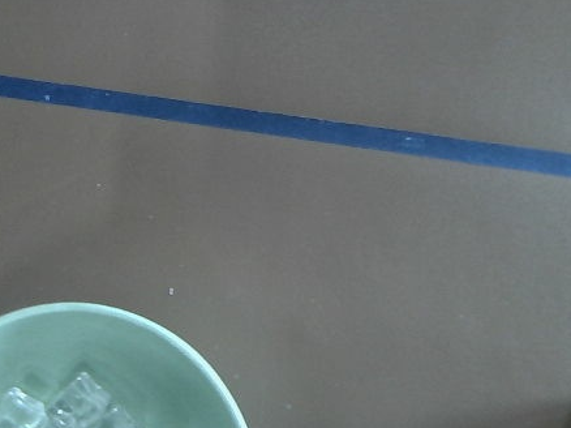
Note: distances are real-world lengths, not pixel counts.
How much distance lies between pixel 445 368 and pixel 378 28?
151mm

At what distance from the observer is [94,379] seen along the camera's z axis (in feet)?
0.84

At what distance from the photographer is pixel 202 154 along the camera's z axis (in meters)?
0.27

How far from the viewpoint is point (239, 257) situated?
0.872 ft

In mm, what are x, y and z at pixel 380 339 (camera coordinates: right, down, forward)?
(40, 54, 264)

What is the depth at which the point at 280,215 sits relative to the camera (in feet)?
0.88

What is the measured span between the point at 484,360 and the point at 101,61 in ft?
0.70

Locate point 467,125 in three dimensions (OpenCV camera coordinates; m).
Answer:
(0.079, -0.039, 0.269)

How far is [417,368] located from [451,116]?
110 mm

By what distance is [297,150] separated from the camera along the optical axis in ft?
0.88

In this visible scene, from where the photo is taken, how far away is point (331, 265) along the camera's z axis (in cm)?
26.6

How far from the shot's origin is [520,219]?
267mm

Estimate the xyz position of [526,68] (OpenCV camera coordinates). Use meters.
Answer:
(0.105, -0.064, 0.270)

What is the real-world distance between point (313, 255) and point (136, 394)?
9.7 centimetres

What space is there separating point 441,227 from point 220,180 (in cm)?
9.8

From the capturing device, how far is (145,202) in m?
0.27

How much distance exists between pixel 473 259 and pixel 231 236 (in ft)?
0.34

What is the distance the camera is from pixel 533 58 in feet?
0.89
